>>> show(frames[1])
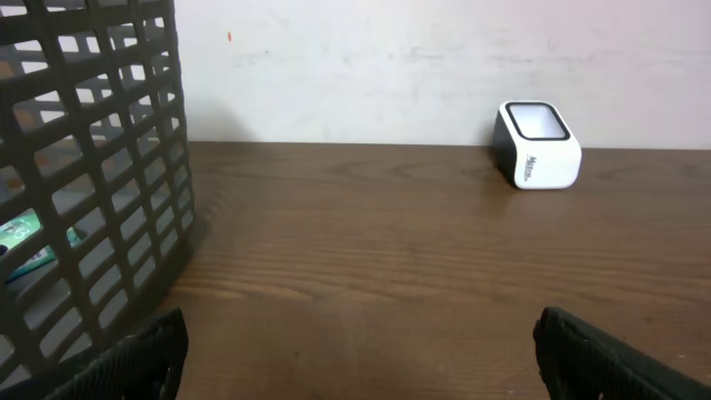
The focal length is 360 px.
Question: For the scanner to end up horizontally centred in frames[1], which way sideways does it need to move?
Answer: left

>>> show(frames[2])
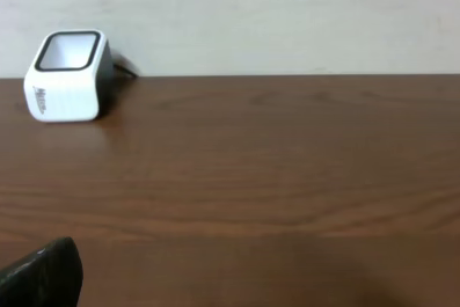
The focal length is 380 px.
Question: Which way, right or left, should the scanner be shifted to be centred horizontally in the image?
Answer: right

